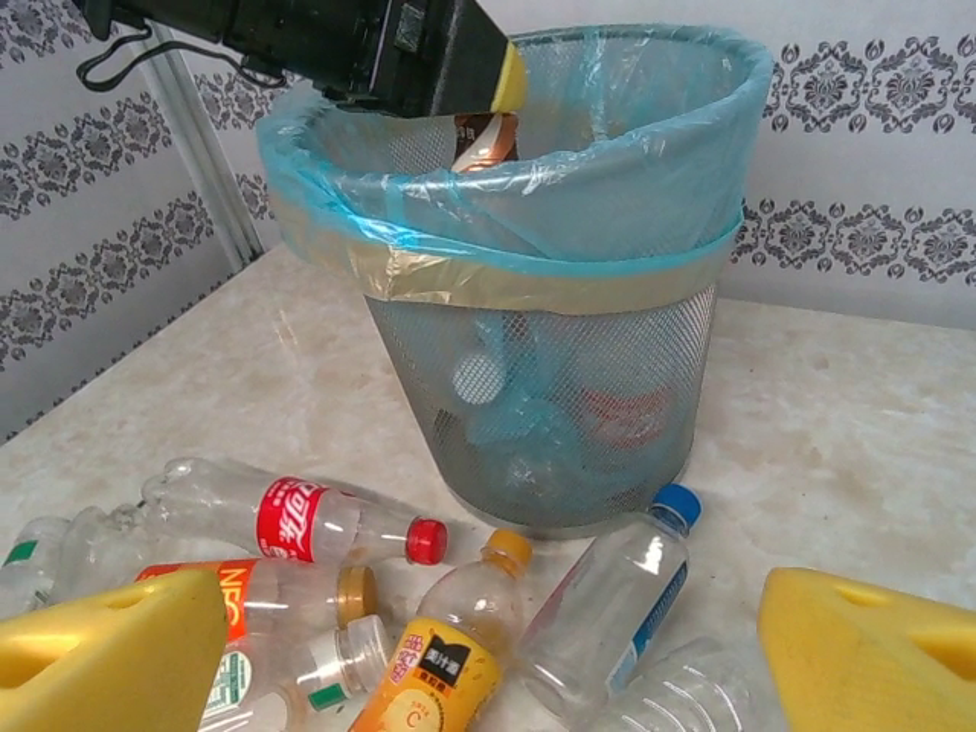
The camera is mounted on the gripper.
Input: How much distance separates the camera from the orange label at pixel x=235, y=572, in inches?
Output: about 15.0 in
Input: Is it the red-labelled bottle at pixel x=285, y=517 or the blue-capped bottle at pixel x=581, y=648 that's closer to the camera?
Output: the blue-capped bottle
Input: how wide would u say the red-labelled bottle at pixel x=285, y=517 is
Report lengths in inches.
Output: about 2.1 in
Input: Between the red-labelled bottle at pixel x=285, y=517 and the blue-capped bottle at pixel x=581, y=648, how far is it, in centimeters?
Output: about 21.3 cm
